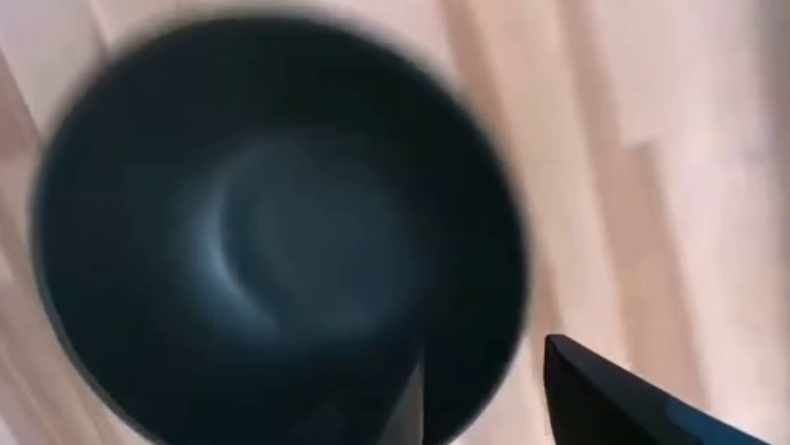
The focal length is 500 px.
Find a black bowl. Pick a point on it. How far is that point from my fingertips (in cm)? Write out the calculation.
Where the fingertips would meet: at (491, 357), depth: about 10.9 cm
Black bowl: at (273, 238), depth: about 20.4 cm
Ahead = object depth - fingertip depth = 20.4 - 10.9 = 9.5 cm
Right of the fingertips: about -8.0 cm
Down from the fingertips: about -3.2 cm
Distance = sqrt(ahead^2 + right^2 + down^2) = sqrt(9.5^2 + (-8.0)^2 + (-3.2)^2) = 12.8 cm
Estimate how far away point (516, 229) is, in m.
0.156
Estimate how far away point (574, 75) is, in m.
0.207
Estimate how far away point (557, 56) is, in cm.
20.5
